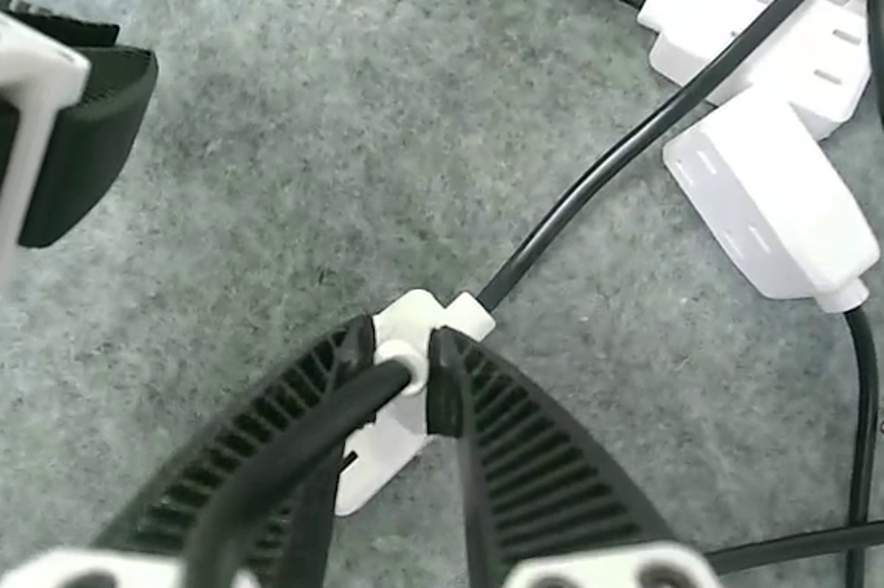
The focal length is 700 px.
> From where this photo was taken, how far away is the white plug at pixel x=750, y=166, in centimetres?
15.9 cm
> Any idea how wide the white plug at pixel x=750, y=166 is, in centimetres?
3.2 cm
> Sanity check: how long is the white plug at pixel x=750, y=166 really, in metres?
0.057 m
